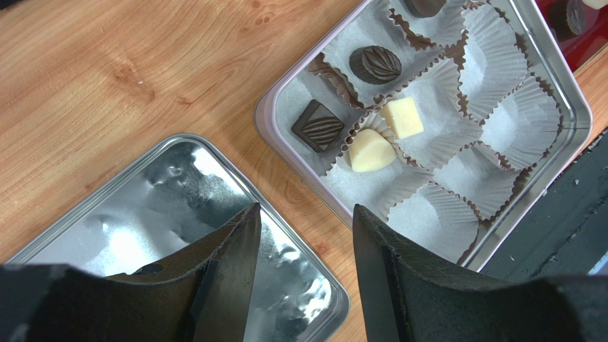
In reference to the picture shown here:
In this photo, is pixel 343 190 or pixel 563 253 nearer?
pixel 343 190

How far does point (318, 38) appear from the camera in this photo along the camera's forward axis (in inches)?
8.45

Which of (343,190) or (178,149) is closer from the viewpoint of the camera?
(178,149)

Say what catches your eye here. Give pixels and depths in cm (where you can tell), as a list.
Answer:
- tin [264, 118]
- lid [178, 207]: 19.9 cm

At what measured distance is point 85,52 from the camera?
0.175 m

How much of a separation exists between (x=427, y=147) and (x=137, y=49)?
0.202 meters

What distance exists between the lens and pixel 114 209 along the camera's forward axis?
7.41 inches

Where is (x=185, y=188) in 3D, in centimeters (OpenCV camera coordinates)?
(-7.9, 0.9, 19.9)

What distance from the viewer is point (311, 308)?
238mm

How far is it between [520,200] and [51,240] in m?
0.315

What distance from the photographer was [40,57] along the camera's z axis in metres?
0.169

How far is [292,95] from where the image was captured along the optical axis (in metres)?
0.206

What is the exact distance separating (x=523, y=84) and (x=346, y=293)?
0.216 meters

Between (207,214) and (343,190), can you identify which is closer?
(207,214)

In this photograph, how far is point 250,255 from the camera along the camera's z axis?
0.389 feet

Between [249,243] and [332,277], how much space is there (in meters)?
0.137

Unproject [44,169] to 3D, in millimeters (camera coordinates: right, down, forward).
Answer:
(-152, -2, 176)

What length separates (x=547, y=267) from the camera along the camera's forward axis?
308 mm
